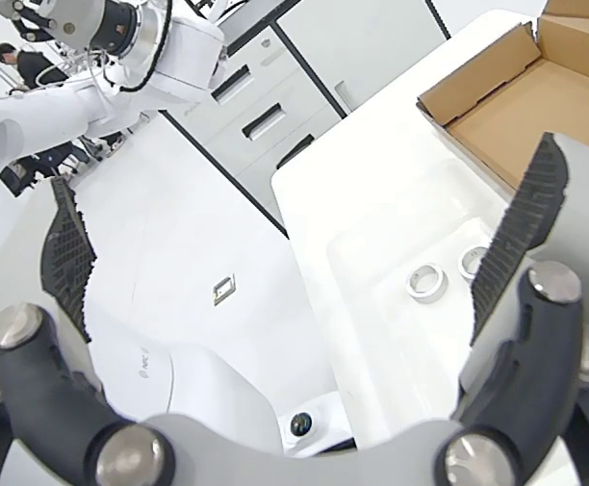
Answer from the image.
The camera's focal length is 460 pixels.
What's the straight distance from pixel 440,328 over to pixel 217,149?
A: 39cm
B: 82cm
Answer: B
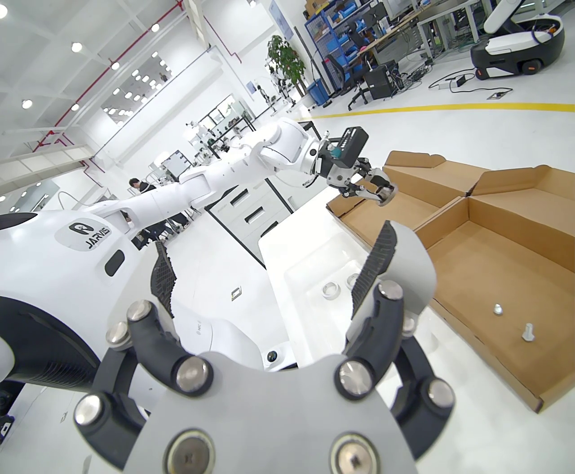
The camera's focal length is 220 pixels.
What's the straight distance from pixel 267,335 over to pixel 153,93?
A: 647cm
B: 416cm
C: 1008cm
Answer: A
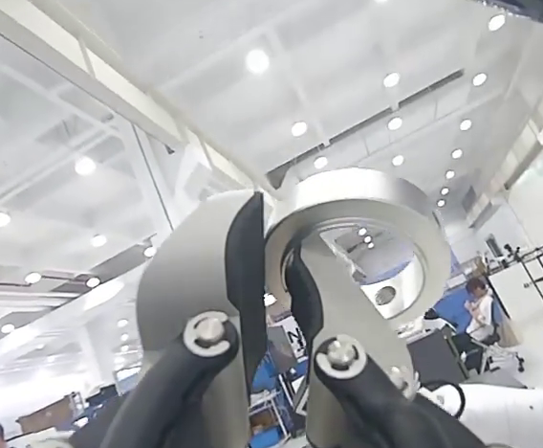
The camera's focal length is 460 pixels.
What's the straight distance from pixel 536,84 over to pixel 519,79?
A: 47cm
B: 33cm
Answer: B
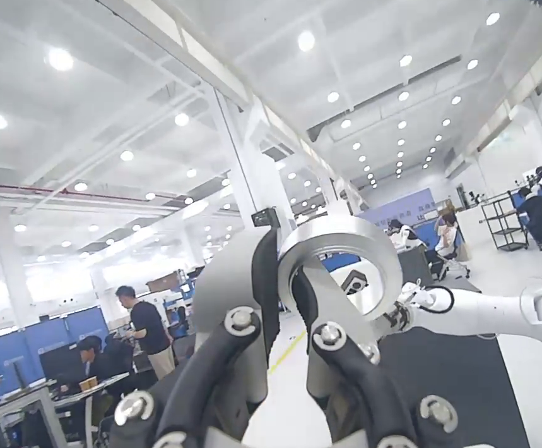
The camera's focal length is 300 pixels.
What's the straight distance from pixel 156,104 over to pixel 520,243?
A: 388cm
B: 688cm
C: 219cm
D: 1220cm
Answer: B
